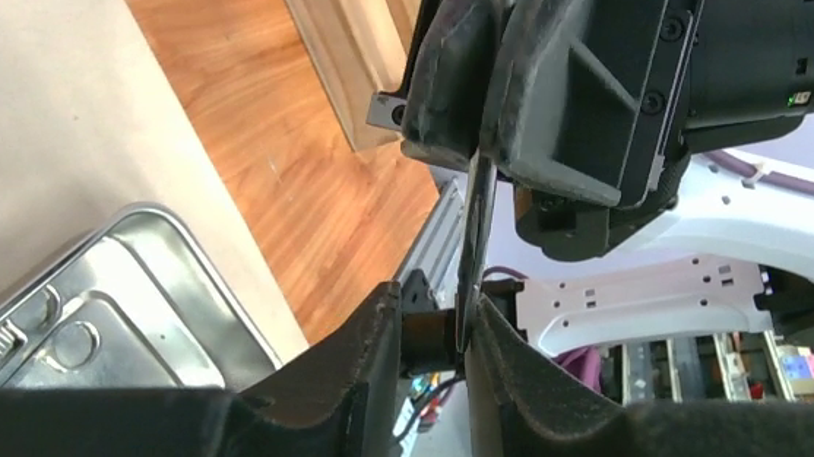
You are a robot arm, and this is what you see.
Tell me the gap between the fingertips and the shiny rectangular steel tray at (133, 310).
0.242 metres.
